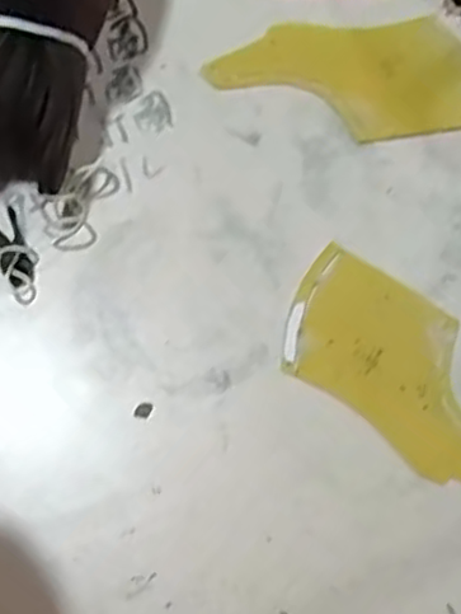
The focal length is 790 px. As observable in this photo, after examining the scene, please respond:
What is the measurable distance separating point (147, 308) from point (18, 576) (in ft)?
0.469

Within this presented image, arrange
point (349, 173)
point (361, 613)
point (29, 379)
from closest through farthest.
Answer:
point (361, 613) → point (29, 379) → point (349, 173)

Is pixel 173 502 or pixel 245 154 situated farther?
pixel 245 154

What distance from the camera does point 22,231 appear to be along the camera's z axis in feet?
1.348

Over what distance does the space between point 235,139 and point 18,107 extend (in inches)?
4.59

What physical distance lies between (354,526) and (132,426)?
0.116 metres

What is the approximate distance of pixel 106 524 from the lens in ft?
1.181

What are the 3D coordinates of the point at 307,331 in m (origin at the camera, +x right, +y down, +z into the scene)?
(0.038, 0.012, 0.396)

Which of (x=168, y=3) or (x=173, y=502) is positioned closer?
(x=173, y=502)

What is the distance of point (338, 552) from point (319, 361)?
92 millimetres

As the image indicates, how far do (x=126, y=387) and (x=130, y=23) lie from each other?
8.31 inches

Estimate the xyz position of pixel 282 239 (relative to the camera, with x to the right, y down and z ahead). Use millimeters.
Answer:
(27, -34, 416)

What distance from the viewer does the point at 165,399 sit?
383 mm

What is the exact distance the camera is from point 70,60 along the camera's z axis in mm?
406

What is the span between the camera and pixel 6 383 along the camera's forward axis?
1.262 ft

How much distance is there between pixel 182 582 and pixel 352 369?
0.131 meters

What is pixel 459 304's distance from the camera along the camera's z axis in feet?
1.329

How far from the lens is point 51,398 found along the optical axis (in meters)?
0.383

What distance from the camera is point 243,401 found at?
1.255 feet

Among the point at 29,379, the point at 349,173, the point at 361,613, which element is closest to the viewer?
the point at 361,613

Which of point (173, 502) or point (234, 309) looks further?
point (234, 309)

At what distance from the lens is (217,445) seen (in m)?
0.374

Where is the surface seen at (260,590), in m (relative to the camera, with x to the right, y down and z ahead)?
(0.014, 0.129, 0.349)
